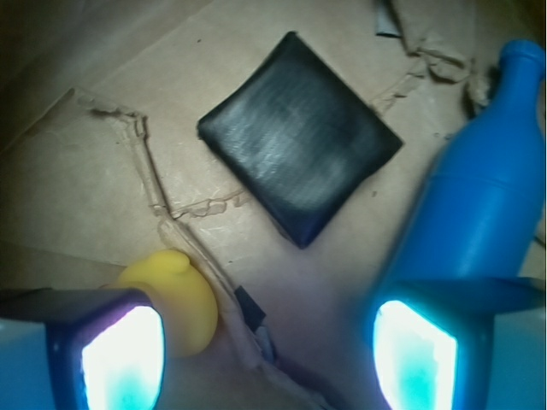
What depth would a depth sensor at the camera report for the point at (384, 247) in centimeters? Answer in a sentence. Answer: The point at (384, 247) lies at roughly 9.7 centimeters from the camera.
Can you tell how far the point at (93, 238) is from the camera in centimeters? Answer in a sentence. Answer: The distance from the camera to the point at (93, 238) comes out to 9.7 centimeters.
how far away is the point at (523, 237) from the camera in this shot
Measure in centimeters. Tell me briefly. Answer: The point at (523, 237) sits 7.1 centimeters from the camera.
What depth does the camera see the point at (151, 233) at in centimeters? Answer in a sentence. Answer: The distance between the lens and the point at (151, 233) is 9.7 centimeters.
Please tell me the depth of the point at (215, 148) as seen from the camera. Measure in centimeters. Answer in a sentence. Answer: The point at (215, 148) appears at a camera distance of 8.0 centimeters.
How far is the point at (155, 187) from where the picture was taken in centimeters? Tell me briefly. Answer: The camera depth at the point at (155, 187) is 9.6 centimeters.
